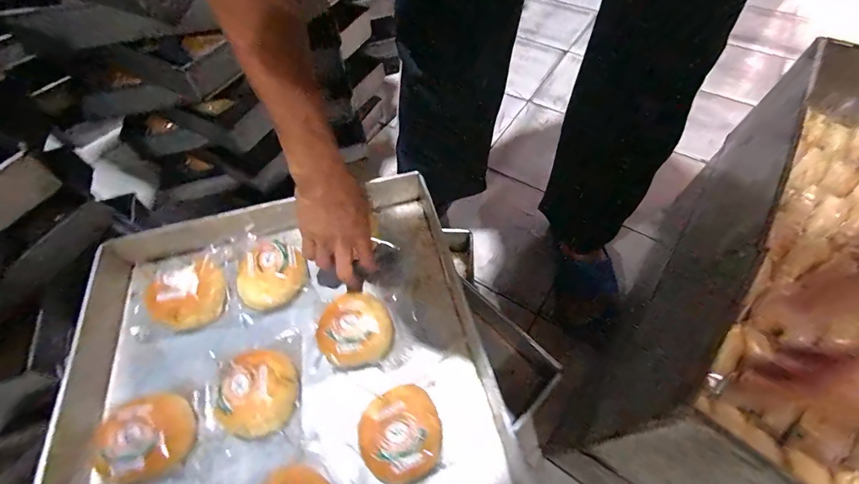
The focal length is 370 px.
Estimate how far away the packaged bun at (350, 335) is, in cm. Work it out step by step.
Edge pixels: (315, 331), (394, 331)
Actual size ≈ 9.8 cm
Size in the image = 394 - 315 = 79 px
Depth = focal length * actual size / size in the image = 370 * 9.8 / 79 = 45.9 cm
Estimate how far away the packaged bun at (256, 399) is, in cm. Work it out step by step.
Edge pixels: (256, 348), (256, 438)
Actual size ≈ 10.3 cm
Size in the image = 438 - 348 = 90 px
Depth = focal length * actual size / size in the image = 370 * 10.3 / 90 = 42.3 cm
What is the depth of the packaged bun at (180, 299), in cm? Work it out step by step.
Edge pixels: (143, 294), (227, 294)
Actual size ≈ 11.1 cm
Size in the image = 227 - 143 = 84 px
Depth = focal length * actual size / size in the image = 370 * 11.1 / 84 = 48.9 cm
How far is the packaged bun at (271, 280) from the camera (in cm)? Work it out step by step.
Edge pixels: (236, 276), (308, 275)
Actual size ≈ 9.8 cm
Size in the image = sqrt((308 - 236)^2 + (276 - 275)^2) = 72 px
Depth = focal length * actual size / size in the image = 370 * 9.8 / 72 = 50.4 cm
